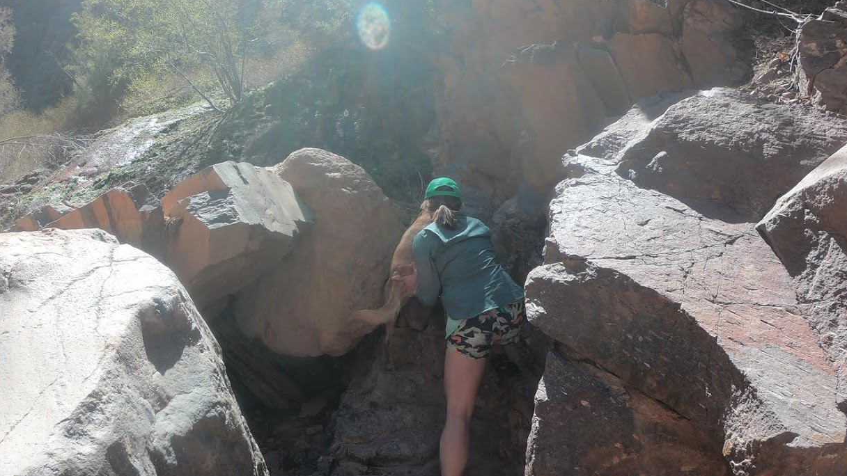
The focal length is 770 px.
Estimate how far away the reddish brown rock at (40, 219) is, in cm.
434.4
